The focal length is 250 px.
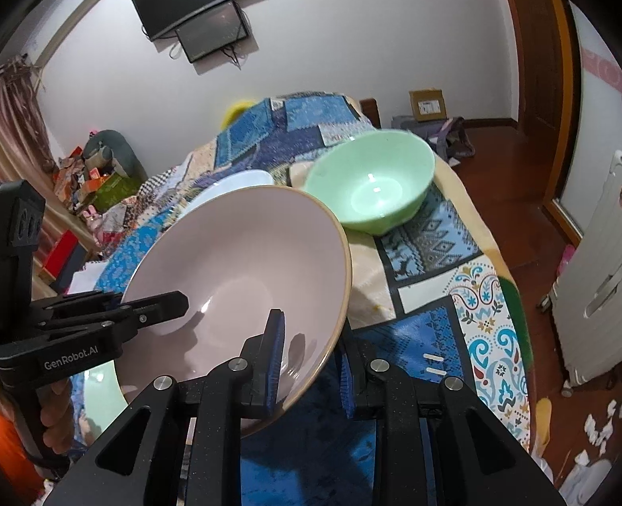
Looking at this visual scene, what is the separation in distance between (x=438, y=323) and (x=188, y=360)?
0.174 m

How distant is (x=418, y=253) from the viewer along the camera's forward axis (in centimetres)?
20.1

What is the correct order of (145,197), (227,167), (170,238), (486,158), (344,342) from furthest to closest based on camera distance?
(486,158)
(145,197)
(227,167)
(170,238)
(344,342)

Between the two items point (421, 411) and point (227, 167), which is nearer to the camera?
point (421, 411)

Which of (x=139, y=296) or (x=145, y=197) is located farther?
(x=145, y=197)

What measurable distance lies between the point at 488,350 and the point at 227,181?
0.371m

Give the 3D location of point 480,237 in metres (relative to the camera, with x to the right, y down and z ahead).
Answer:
(0.155, -0.015, 0.187)

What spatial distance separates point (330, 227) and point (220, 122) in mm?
1650

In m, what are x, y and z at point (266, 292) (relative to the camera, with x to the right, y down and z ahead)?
(-0.029, 0.026, 0.160)

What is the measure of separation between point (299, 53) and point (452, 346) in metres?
1.595

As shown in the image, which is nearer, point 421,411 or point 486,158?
point 421,411

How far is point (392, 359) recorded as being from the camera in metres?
0.153

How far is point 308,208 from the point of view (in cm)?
13.6

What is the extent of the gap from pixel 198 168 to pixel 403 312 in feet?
2.740

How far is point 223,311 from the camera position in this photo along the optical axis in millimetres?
166

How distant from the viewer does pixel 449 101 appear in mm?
1322

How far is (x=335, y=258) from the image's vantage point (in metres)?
0.115

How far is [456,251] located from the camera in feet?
0.619

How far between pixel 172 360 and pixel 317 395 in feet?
0.341

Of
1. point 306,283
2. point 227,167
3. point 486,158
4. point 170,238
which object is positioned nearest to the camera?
point 306,283

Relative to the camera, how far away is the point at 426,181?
0.665ft

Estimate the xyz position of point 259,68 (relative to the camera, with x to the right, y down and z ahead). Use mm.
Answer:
(-303, -1122, 1163)

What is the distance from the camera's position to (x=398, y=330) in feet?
0.540
